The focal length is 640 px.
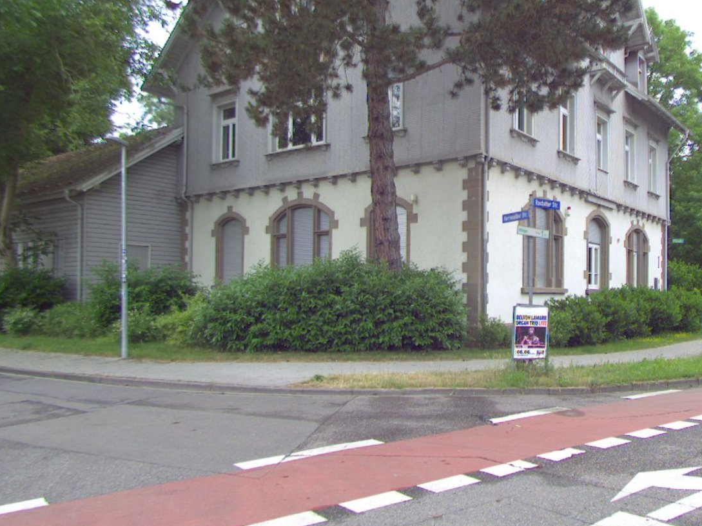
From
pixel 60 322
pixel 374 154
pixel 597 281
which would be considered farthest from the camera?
pixel 597 281

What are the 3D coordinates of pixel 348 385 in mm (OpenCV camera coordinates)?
(-19, 1849, 10039)

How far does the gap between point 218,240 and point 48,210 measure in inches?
240

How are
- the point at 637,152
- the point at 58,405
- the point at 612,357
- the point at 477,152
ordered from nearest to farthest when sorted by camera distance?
the point at 58,405 < the point at 612,357 < the point at 477,152 < the point at 637,152

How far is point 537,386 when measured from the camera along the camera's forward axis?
32.3 feet

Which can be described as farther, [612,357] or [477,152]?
[477,152]

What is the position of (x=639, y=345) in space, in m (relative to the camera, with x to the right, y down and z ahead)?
(7.66, 2.10, 16.10)

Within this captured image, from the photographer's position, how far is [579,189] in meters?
20.5

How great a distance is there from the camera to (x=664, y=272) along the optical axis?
27639 mm

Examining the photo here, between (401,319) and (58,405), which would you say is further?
(401,319)

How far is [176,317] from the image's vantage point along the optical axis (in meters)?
15.5

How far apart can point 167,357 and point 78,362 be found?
1.75m

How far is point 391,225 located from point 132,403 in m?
7.28

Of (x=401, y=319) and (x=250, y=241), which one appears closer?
(x=401, y=319)

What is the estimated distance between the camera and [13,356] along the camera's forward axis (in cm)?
1527

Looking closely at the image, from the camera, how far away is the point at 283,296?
13648 mm

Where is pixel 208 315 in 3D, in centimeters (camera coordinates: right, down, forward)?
(-296, 109, 1402)

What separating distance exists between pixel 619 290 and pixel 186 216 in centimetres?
1573

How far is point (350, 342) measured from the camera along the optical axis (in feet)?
45.1

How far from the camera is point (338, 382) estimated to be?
10.4m

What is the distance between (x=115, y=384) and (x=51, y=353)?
531 cm

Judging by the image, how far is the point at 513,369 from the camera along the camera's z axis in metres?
10.4

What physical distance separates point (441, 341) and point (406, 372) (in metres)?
3.50
